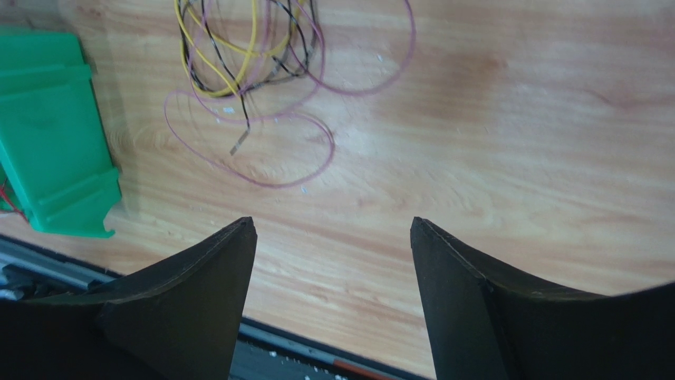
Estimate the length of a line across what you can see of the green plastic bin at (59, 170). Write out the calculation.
True span ≈ 15.0 cm
Opposite edges: (60, 33), (60, 233)
Apparent span = 233 - 33 = 200 px
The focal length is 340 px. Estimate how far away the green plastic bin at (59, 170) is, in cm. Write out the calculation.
Depth = focal length · true span / apparent span = 340 · 15.0 / 200 = 25.5 cm
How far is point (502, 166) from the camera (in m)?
0.199
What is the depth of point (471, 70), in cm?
18.4
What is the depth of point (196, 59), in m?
0.236
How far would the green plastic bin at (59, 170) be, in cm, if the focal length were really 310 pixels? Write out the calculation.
Depth = focal length · true span / apparent span = 310 · 15.0 / 200 = 23.2 cm
